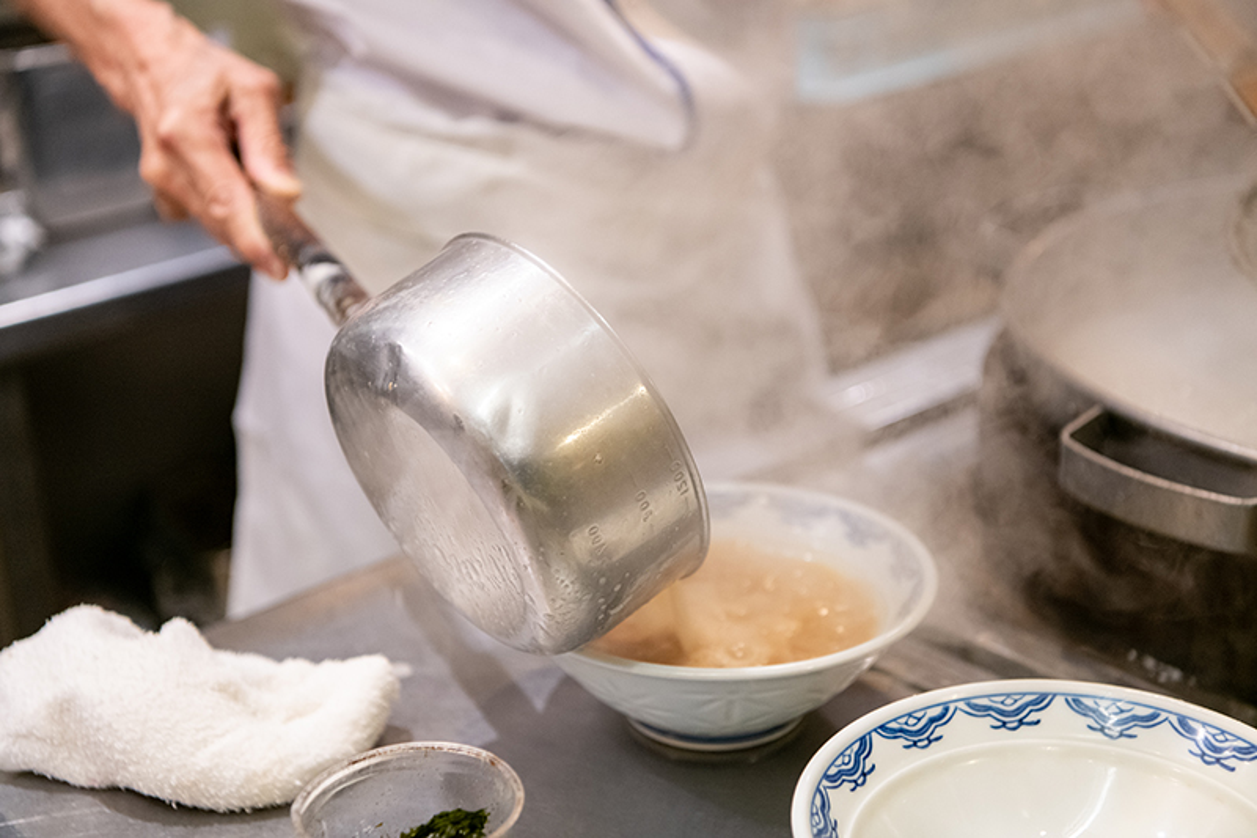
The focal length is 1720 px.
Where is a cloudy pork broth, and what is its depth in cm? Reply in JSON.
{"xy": [748, 613], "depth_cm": 90.1}
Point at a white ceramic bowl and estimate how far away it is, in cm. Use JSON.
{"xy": [772, 684], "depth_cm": 80.1}
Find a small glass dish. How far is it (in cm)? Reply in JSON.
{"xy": [407, 791], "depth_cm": 79.2}
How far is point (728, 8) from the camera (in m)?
1.195
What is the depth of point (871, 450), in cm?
112.0
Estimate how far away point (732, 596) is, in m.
0.916
